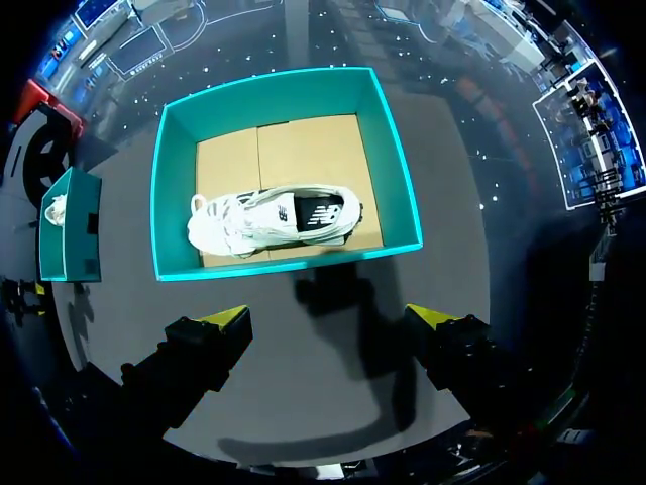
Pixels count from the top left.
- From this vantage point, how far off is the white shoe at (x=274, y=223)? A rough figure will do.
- 28 cm
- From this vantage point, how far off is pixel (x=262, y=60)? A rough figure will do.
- 42 cm
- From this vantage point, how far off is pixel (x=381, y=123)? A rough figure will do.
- 30 cm
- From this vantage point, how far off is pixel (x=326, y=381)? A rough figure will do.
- 36 cm
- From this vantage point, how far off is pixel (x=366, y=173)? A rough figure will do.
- 40 cm
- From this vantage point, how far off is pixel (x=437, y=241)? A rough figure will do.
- 41 cm
